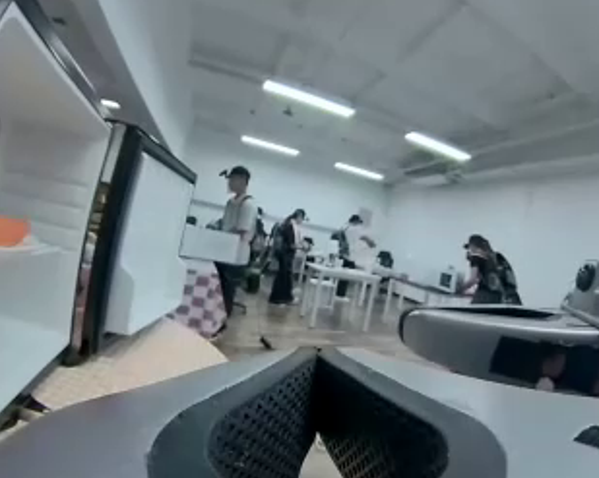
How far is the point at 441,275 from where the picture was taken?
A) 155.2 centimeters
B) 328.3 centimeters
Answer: B)
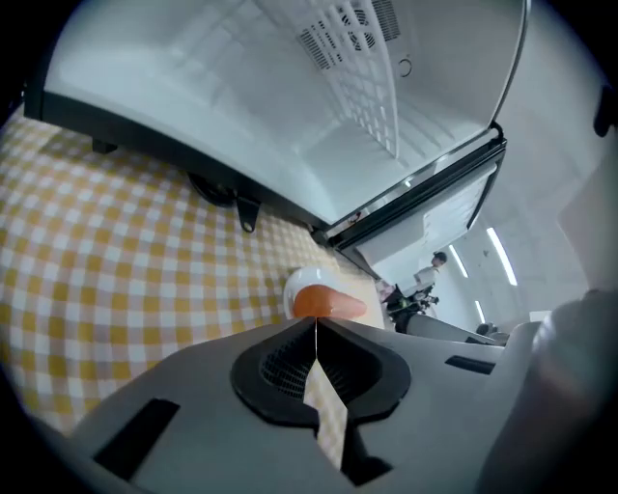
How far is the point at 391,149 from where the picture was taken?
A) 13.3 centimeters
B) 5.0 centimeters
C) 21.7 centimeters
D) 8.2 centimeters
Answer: C)
